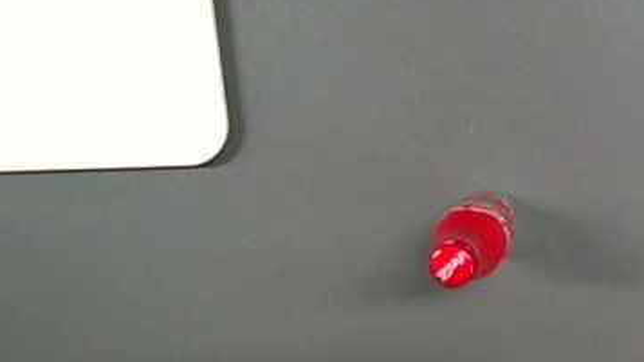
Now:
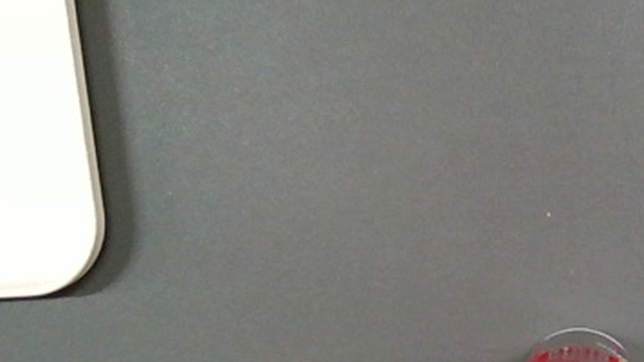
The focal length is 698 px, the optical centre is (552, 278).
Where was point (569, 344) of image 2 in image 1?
[479, 195]
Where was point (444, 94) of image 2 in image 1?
[417, 62]
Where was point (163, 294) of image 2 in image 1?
[261, 166]
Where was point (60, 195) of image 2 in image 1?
[205, 109]
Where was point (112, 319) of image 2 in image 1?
[233, 179]
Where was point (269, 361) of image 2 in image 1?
[320, 204]
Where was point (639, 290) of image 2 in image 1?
[519, 172]
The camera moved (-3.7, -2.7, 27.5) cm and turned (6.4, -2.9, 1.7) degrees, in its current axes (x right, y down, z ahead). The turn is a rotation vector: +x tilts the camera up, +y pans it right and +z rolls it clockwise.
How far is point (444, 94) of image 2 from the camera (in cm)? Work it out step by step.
Match in image 1: (417, 62)
Lens distortion: small
Without the rotation = (417, 62) rotated by (-6.4, 2.9, -1.7) degrees = (452, 150)
Disparity in y = 150 - 94 = 56 px
Pixels from centre = 150 - 278 = -128 px
Depth = (focal length * move down - pixels from centre * move ahead) / disparity = (698 * (-2.7) - (-128) * 27.5) / 56 = (-1884.6 - (-3520)) / 56 = 1635.4 / 56 = 29.2 cm
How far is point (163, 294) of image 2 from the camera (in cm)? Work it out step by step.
Match in image 1: (261, 166)
Lens distortion: small
Without the rotation = (261, 166) rotated by (-6.4, 2.9, -1.7) degrees = (303, 254)
Disparity in x = 303 - 163 = 140 px
Pixels from centre = 303 - 552 = -249 px
Depth = (focal length * move right - pixels from centre * move ahead) / disparity = (698 * (-3.7) - (-249) * 27.5) / 140 = (-2582.6 - (-6847.5)) / 140 = 4264.9 / 140 = 30.5 cm
